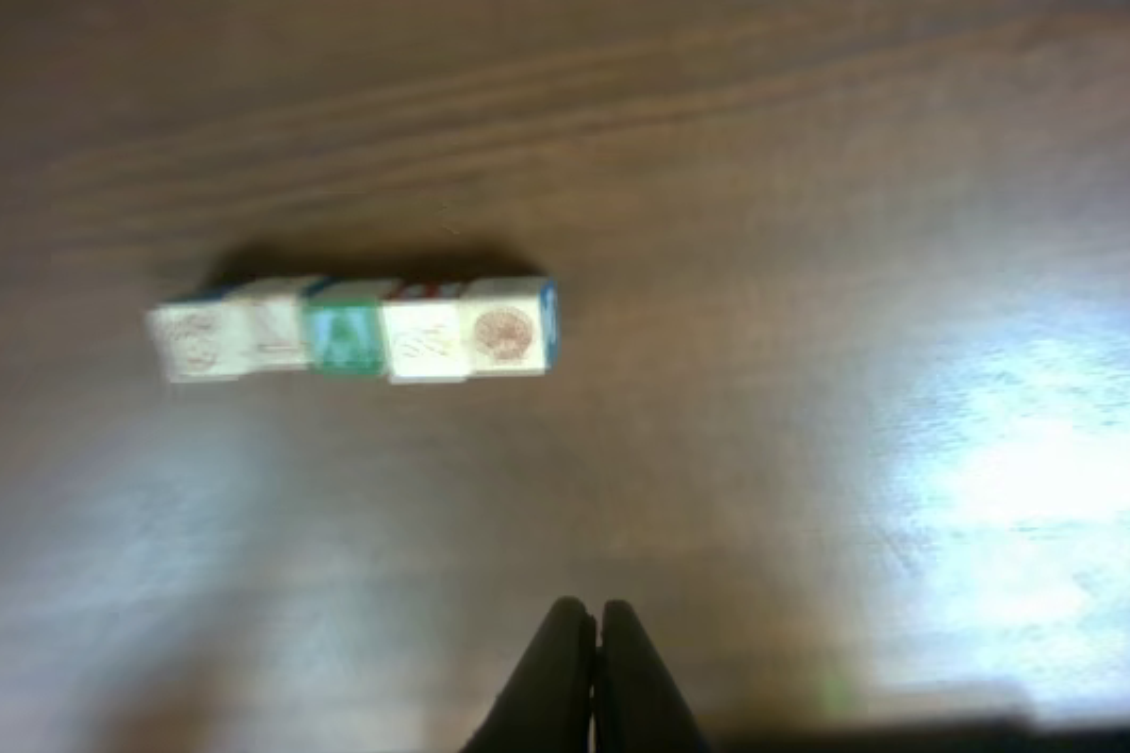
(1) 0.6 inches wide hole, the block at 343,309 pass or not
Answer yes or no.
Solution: no
